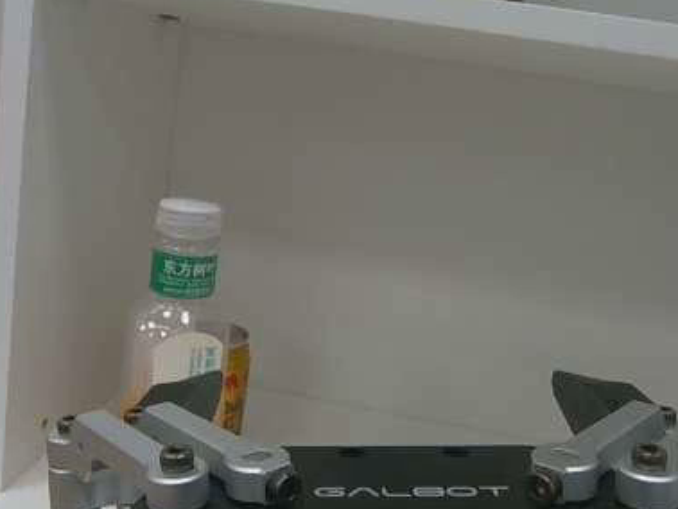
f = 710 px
The camera is separated from pixel (x=574, y=43) by 36.2 cm.
The camera is separated from the bottle at (x=180, y=303) by 44.3 cm.
The camera is separated from pixel (x=571, y=160) by 60.4 cm.
The camera is separated from pixel (x=470, y=352) by 65.0 cm.
The camera is separated from pixel (x=246, y=210) by 65.4 cm.
